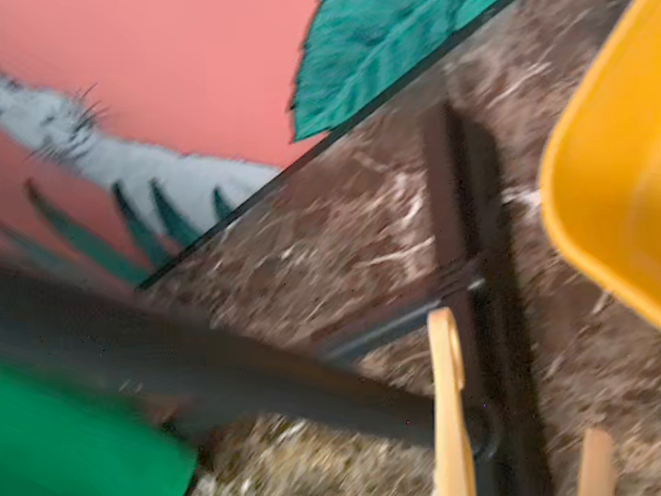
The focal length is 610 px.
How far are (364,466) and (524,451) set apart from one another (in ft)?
0.409

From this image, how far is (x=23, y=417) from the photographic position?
0.415 metres

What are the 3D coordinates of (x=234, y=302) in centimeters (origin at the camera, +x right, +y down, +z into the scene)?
(-6.8, 4.3, 52.7)

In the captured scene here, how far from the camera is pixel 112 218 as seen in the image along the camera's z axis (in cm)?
64.0

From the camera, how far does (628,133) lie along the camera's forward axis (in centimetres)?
27.0

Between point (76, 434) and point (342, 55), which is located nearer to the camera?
point (76, 434)

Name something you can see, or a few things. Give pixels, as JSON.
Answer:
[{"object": "tan clothespin", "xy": [457, 490]}]

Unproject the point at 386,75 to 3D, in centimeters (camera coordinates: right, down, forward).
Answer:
(4.9, -12.4, 50.0)

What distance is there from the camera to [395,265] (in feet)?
1.298

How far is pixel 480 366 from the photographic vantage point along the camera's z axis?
0.281 m

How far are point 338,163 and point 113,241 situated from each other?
10.87 inches

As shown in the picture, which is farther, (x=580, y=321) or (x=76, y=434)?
(x=76, y=434)

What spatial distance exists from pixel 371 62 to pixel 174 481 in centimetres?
31.6

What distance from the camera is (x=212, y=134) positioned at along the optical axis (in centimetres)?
56.0

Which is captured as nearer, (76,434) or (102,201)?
(76,434)

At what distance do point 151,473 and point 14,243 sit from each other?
0.298 meters

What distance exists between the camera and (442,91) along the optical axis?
1.390 ft

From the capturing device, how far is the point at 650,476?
0.233 metres
